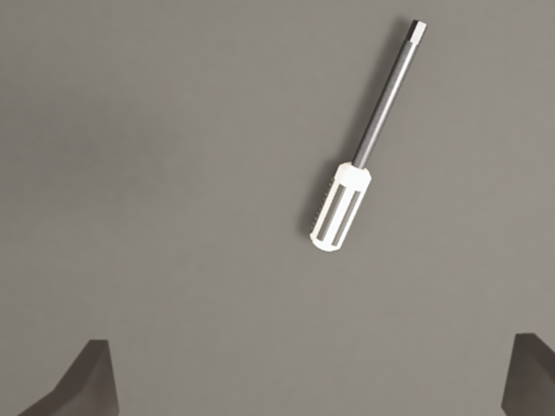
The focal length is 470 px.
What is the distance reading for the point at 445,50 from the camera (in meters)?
0.244

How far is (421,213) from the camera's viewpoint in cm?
27.7

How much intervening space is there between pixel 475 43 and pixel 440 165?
66mm

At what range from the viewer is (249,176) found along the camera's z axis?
0.264m

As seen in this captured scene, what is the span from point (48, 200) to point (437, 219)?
8.85 inches

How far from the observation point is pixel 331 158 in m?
0.262

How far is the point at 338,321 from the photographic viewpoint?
0.303 meters

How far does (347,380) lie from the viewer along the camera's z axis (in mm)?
321

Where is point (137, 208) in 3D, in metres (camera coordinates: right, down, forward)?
(-0.081, 0.000, 0.268)

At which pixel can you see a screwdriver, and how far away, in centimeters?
(354, 172), 24.8 centimeters

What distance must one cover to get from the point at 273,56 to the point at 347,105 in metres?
0.047

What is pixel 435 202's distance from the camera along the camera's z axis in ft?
0.902

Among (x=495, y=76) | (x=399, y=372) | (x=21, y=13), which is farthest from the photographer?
(x=399, y=372)

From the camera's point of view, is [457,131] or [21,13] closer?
[21,13]

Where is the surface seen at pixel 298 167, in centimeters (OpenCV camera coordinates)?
(1.2, -2.3, 26.3)

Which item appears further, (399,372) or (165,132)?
(399,372)

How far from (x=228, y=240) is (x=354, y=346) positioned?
4.38 inches

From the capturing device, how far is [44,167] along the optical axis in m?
0.257
